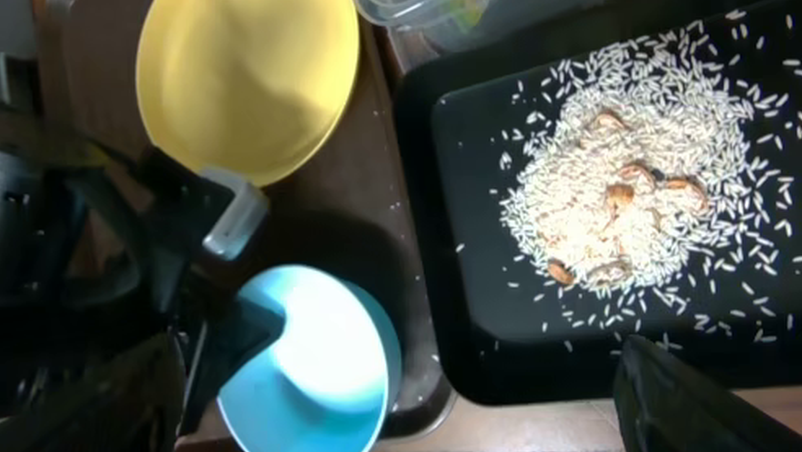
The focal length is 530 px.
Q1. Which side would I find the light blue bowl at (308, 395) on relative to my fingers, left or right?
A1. Should be left.

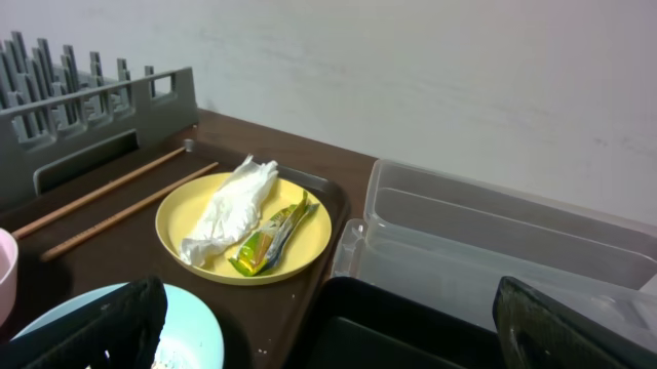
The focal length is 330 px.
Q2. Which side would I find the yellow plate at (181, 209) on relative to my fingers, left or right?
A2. Should be left.

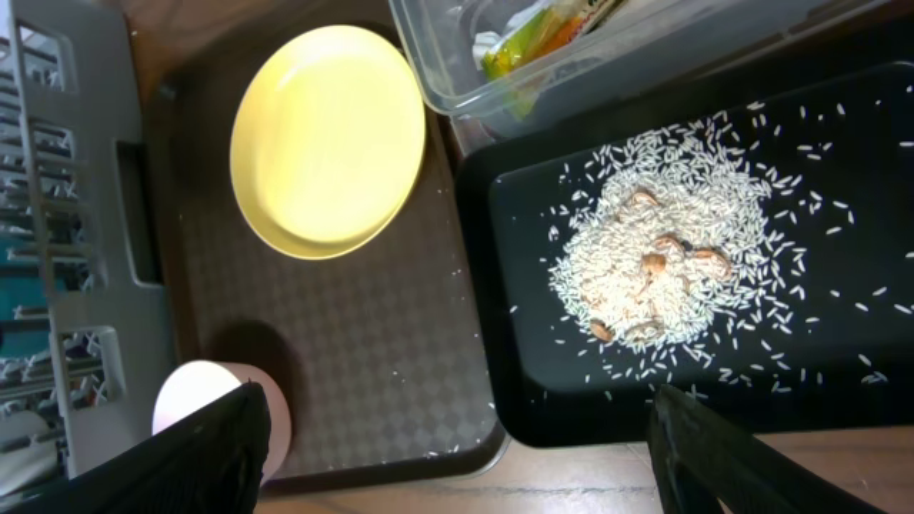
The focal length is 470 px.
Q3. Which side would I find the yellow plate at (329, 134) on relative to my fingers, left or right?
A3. Should be left.

